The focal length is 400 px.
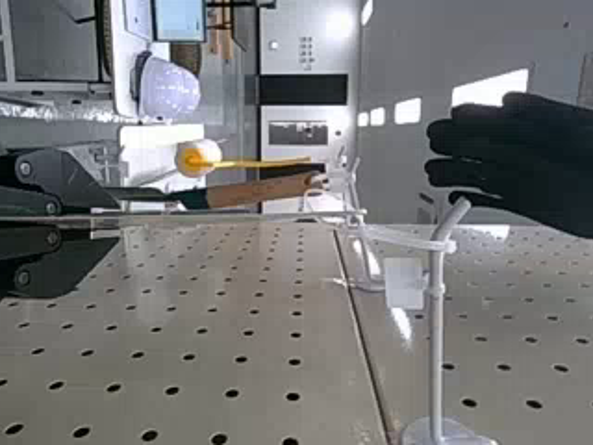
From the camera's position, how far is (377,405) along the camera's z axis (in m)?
0.186

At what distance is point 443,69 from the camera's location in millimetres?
3547

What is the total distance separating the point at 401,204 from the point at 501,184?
463.2 cm

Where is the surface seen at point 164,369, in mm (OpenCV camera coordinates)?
(-70, 77, 208)

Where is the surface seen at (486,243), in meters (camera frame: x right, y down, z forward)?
(0.204, 0.023, 0.440)

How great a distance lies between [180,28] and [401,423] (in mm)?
1794

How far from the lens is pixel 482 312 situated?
27.7 centimetres

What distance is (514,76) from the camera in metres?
2.495

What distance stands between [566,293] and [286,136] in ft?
22.447

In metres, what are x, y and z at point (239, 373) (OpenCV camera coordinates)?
(-0.029, 0.078, 0.206)

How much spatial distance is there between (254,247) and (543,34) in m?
2.528

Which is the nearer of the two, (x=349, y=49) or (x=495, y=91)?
(x=495, y=91)

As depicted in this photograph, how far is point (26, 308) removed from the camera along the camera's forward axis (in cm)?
27.1

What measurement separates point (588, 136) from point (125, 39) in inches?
61.03

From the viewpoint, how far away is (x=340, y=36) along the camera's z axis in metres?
5.976

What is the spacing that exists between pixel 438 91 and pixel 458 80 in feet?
1.323

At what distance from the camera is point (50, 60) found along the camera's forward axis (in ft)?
7.719

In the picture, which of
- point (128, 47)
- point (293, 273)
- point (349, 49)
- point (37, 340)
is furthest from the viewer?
point (349, 49)

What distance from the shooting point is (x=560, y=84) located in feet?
6.830

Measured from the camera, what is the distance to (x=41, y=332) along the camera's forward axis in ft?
0.786

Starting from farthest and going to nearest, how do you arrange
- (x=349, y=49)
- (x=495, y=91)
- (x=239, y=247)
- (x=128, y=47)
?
(x=349, y=49), (x=495, y=91), (x=128, y=47), (x=239, y=247)

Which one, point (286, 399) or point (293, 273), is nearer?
point (286, 399)

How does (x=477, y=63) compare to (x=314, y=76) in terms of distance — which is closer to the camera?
(x=477, y=63)
